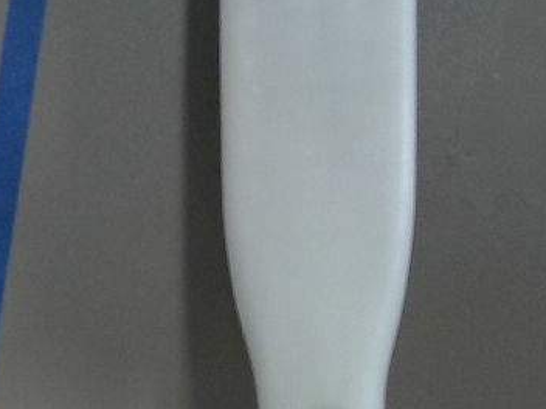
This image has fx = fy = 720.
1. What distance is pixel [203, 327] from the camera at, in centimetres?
about 18.9 centimetres
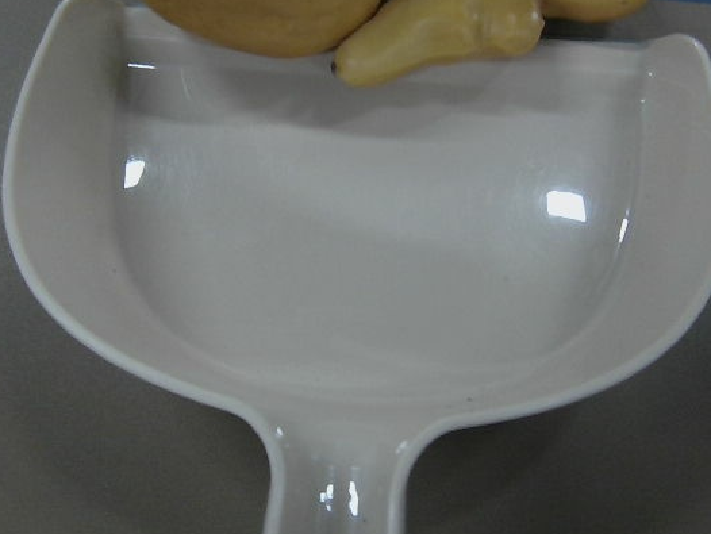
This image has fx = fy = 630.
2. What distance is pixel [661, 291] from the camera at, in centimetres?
about 20.3 centimetres
